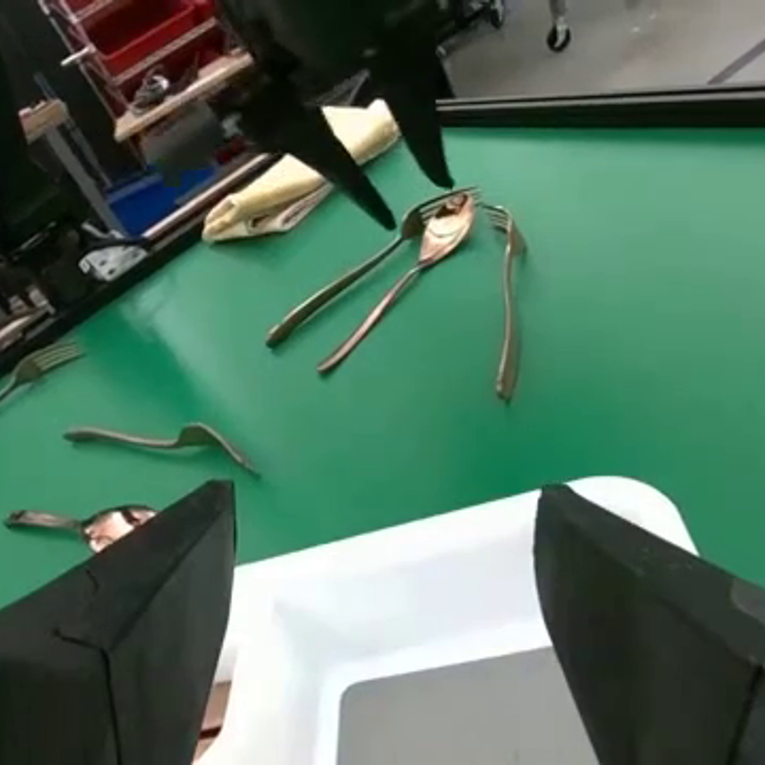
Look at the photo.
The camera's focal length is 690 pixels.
Sliding the thin copper handle @ (x=338, y=358) toward the silverware @ (x=196, y=434)? Push it right or left, as the camera sees it?
left
Which direction, left or right, in the image should the silverware @ (x=196, y=434) be carried to place it onto the thin copper handle @ (x=338, y=358)?
right
Turn this photo upside down. Is the utensil @ (x=451, y=222) then to the left or right of the gripper?
left
Which direction, right or left, in the camera's frame, would you tell someone to slide the gripper so it sits level with the utensil @ (x=451, y=222) side to side?
right
